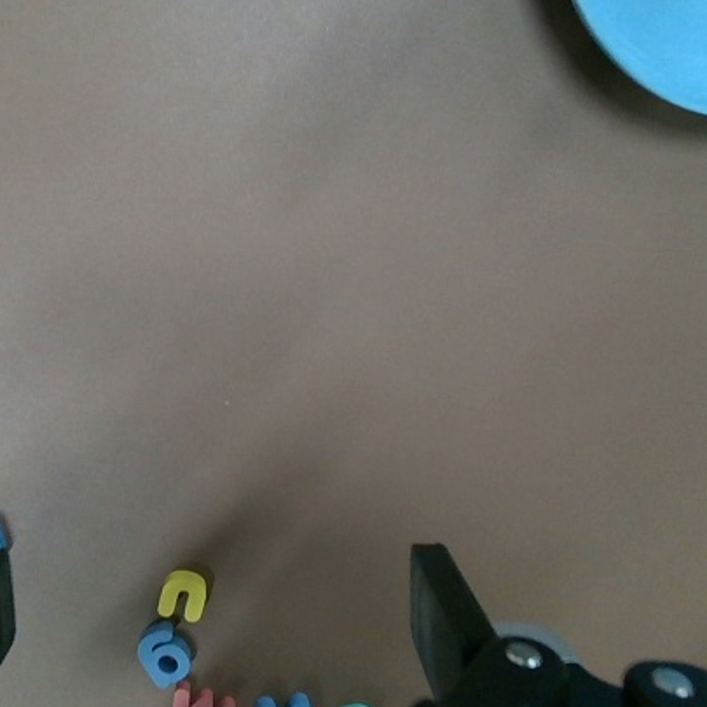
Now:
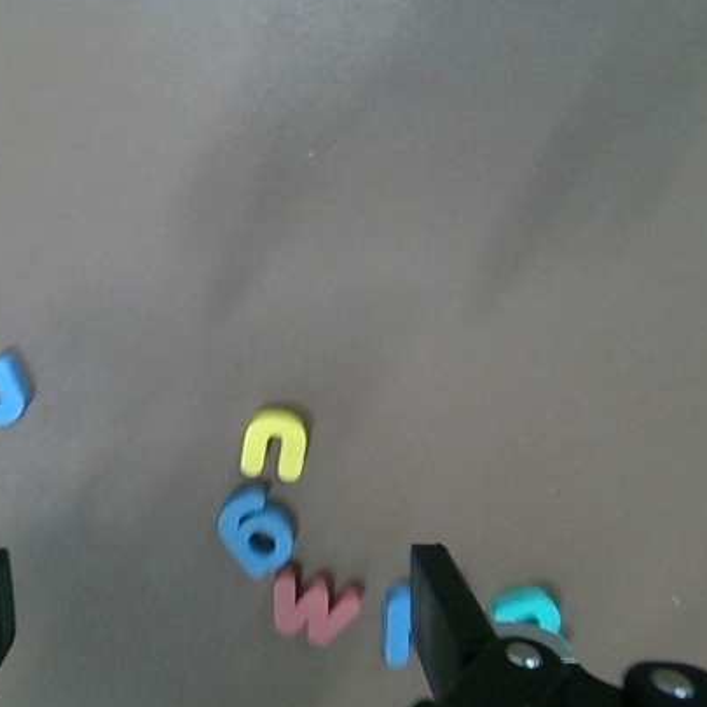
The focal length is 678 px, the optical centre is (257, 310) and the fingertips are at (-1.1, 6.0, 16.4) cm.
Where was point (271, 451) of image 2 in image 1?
[180, 601]
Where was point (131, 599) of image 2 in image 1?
[68, 696]
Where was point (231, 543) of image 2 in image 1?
[145, 662]
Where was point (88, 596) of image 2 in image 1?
[35, 691]
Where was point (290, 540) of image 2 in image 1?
[189, 662]
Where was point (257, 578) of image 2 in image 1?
[162, 687]
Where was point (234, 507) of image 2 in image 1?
[150, 637]
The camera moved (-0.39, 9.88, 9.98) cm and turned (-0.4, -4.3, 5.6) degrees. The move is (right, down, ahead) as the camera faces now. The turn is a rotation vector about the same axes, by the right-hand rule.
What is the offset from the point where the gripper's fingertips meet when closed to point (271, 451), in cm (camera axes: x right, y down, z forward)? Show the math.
Match in image 1: (180, 601)
Lens distortion: small
With the camera's turn undone = (180, 601) rotated by (0.4, 4.3, -5.6) degrees = (260, 598)
Shift in y = 598 - 451 = 147 px
Pixels from centre = 598 - 310 = 288 px
Depth = (focal length · move down - pixels from centre · move ahead) / shift = (678 · 9.88 - 288 · 9.98) / 147 = (6698.64 - 2874.24) / 147 = 3824.4 / 147 = 26.0 cm
Right of the camera = (x - centre x) · depth / focal length = (271 - 257) · 26.0 / 678 = 0.5 cm
Down from the camera = (y - centre y) · depth / focal length = (451 - 310) · 26.0 / 678 = 5.4 cm
Offset = (right, down, depth) - fingertips = (0.5, 5.4, 26.0) - (-1.1, 6.0, 16.4) = (1.6, -0.6, 9.6) cm
Would the fingertips close on that exact spot? no
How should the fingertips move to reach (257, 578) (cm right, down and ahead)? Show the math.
Match in image 1: (162, 687)
Lens distortion: small
With the camera's turn undone = (162, 687) rotated by (0.4, 4.3, -5.6) degrees = (250, 684)
Shift in y = 684 - 578 = 106 px
Pixels from centre = 684 - 310 = 374 px
Depth = (focal length · move down - pixels from centre · move ahead) / shift = (678 · 9.88 - 374 · 9.98) / 106 = (6698.64 - 3732.52) / 106 = 2966.12 / 106 = 28.0 cm
Right of the camera = (x - centre x) · depth / focal length = (257 - 257) · 28.0 / 678 = 0.0 cm
Down from the camera = (y - centre y) · depth / focal length = (578 - 310) · 28.0 / 678 = 11.1 cm
Offset = (right, down, depth) - fingertips = (0.0, 11.1, 28.0) - (-1.1, 6.0, 16.4) = (1.1, 5.1, 11.6) cm
Would the fingertips close on that exact spot? no
